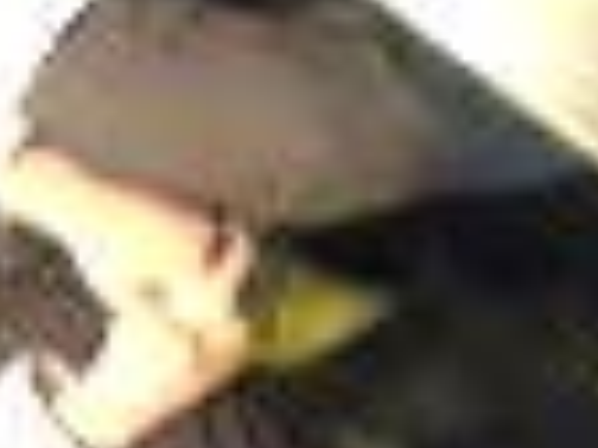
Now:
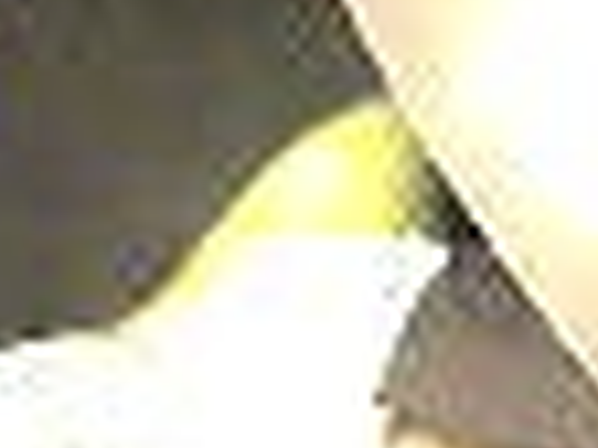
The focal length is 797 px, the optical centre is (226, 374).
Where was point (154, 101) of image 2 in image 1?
out of view
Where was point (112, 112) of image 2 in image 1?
out of view
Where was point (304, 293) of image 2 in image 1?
out of view
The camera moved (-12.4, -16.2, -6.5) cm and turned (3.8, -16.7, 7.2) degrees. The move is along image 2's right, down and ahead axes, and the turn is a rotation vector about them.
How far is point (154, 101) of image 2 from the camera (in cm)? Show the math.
Match in image 1: out of view, so can't triangulate
Depth by eye ≈ 161.7 cm
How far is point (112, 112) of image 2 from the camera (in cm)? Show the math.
Match in image 1: out of view, so can't triangulate
Depth by eye ≈ 172.3 cm
